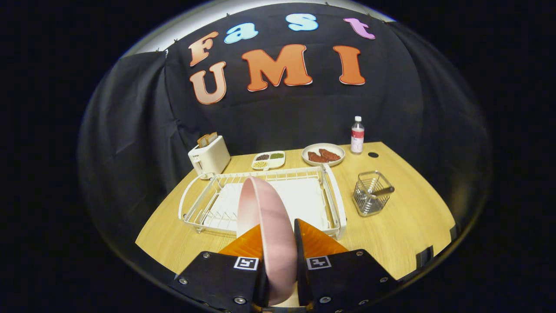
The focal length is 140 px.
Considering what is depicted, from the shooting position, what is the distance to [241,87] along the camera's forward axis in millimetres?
668

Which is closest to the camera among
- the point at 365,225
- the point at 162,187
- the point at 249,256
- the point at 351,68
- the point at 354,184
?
the point at 249,256

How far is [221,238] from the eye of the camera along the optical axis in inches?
11.95

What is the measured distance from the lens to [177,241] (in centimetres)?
27.8

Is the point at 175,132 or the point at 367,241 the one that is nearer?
the point at 367,241

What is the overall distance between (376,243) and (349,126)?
685 mm

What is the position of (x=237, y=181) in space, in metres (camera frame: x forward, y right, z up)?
(0.544, -0.176, -0.090)

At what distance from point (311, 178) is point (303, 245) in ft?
1.35

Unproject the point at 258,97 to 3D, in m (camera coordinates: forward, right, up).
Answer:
(0.697, -0.127, 0.405)

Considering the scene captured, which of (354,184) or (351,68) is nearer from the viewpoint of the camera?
(354,184)

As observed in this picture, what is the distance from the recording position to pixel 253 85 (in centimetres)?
65.6

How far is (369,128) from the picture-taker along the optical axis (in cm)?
68.8

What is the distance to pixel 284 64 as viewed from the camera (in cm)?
56.9

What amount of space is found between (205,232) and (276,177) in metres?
0.34

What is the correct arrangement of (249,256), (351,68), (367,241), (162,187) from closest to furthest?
(249,256) < (367,241) < (351,68) < (162,187)

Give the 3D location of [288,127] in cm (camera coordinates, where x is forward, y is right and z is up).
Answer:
(77.4, 4.0, 22.2)

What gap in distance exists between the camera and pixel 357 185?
0.34 meters

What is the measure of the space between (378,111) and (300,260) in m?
0.87

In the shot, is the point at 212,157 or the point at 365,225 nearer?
the point at 365,225

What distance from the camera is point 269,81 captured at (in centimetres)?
63.5

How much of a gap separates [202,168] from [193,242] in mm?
375

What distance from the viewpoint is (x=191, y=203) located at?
0.46 m

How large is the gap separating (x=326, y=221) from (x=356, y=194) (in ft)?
0.40
